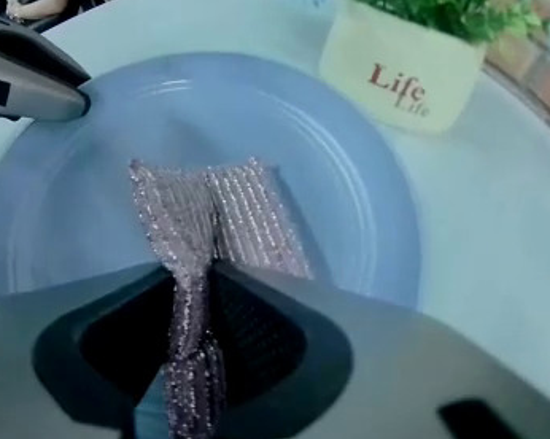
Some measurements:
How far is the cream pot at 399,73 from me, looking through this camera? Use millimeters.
139
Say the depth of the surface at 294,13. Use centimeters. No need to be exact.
24
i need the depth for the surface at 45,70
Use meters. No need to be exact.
0.11
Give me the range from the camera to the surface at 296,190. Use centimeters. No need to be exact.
15
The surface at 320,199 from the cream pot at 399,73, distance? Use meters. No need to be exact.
0.10
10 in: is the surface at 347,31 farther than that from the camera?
No.
